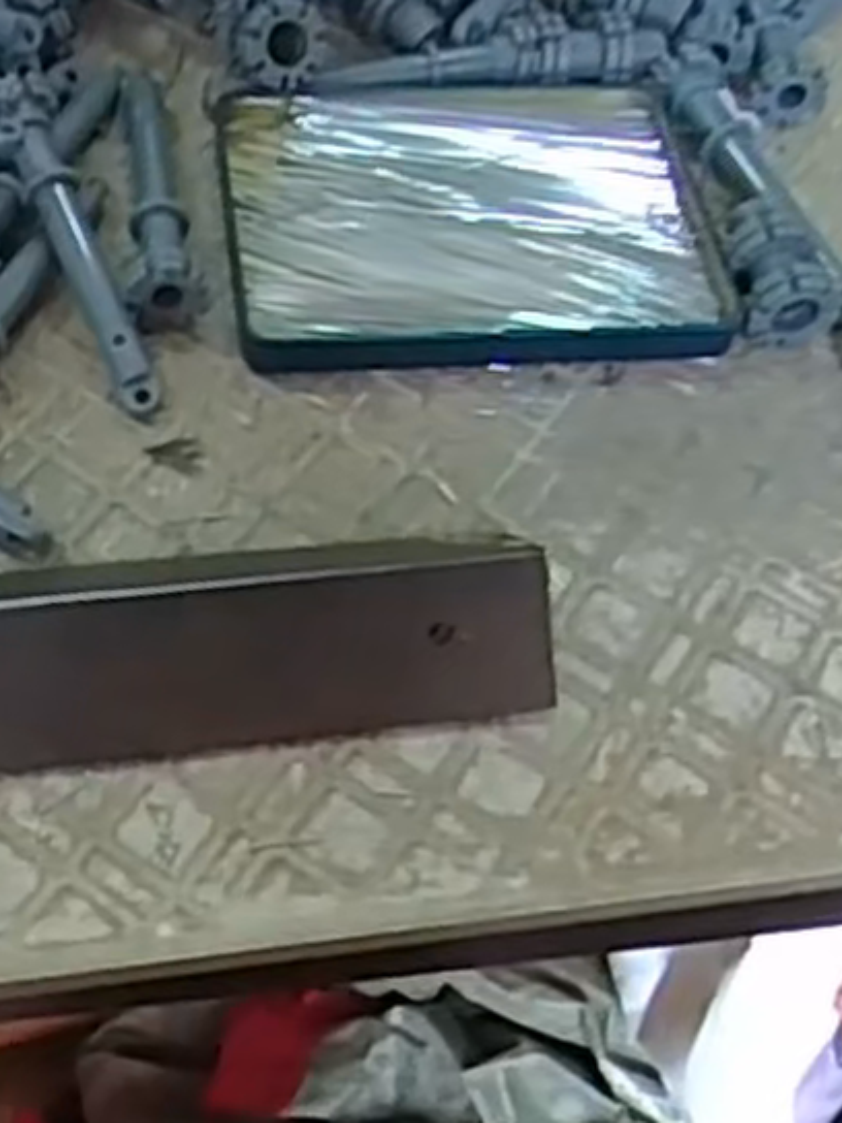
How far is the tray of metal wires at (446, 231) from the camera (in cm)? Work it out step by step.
Opposite edges: (225, 238), (704, 221)
True size ≈ 12.9 cm
Size in pixels = √((704 − 225)² + (238 − 221)²) = 479 px
Focal length ≈ 1500 px
Distance from the camera = focal length × true size / size in pixels = 1500 × 12.9 / 479 = 40.4 cm
